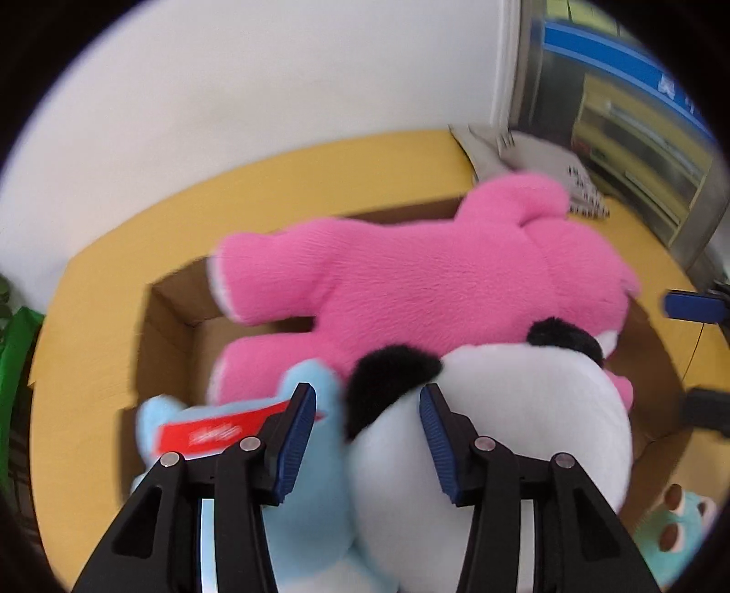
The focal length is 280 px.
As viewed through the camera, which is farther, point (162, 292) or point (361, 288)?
point (162, 292)

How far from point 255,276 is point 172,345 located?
0.121 m

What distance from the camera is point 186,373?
0.203 meters

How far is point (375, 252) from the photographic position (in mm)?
157

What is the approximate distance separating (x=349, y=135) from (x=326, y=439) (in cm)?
64.3

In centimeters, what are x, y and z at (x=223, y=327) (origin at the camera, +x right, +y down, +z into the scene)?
(-12.8, 1.2, 23.1)

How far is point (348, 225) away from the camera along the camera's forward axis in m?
0.168

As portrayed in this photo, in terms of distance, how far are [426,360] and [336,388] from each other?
4.2cm

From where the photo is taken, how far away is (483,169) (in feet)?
1.277

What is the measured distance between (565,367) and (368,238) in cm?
12.6

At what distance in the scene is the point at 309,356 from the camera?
0.479 ft

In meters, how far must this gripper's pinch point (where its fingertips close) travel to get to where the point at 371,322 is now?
0.035

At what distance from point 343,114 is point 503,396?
63.2 centimetres

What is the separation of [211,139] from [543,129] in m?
0.765

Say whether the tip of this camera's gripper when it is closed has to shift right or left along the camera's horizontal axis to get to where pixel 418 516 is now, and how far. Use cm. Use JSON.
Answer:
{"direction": "right", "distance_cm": 1.9}

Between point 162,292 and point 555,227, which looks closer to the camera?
point 555,227

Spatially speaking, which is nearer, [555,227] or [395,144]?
[555,227]

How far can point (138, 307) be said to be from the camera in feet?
0.875

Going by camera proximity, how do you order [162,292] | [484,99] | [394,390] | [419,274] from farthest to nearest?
[484,99], [162,292], [419,274], [394,390]

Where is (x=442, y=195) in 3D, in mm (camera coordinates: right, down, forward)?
(113, -176, 383)

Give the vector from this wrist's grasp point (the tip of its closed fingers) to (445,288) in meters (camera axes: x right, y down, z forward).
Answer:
(0.043, -0.048, 0.016)

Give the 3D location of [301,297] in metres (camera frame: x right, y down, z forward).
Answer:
(-0.037, -0.009, 0.158)

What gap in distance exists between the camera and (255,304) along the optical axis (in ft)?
0.515

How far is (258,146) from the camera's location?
49.4 cm

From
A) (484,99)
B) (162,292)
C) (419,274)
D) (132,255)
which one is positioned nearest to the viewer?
(419,274)

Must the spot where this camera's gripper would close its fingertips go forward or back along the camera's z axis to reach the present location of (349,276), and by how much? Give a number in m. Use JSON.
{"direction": "forward", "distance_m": 0.024}

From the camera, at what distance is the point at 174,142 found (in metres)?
0.396
